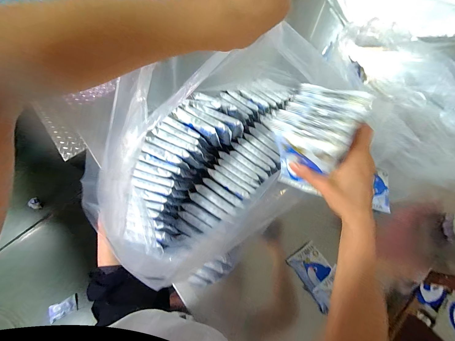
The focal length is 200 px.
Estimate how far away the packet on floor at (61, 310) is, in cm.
110.1
